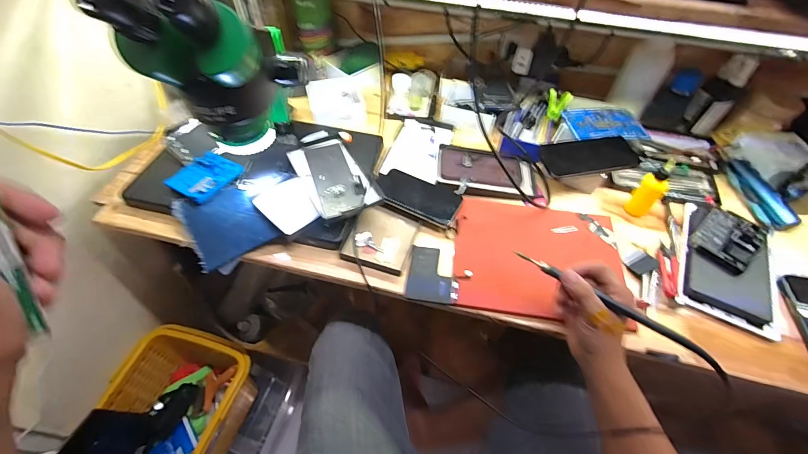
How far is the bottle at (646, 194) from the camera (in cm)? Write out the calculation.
Opposite edges: (660, 172), (627, 213)
Actual size ≈ 8.5 cm
Size in the image = √((660 - 627)² + (213 - 172)²) = 53 px
Focal length ≈ 360 px
Distance from the camera = focal length · actual size / size in the image = 360 · 8.5 / 53 = 57.7 cm
